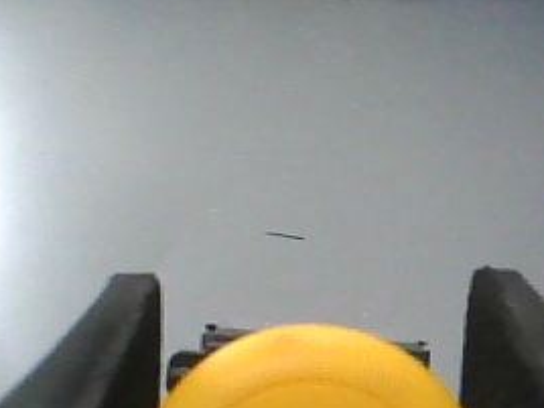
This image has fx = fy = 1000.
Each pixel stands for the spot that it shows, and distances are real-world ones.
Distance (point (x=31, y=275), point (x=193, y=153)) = 2.1 feet.
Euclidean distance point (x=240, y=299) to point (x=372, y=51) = 5.1 feet.
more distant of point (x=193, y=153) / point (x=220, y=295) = Point (x=193, y=153).
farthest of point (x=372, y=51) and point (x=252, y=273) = Point (x=372, y=51).
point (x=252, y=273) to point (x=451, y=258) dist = 1.4 feet.
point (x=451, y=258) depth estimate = 7.3 feet.
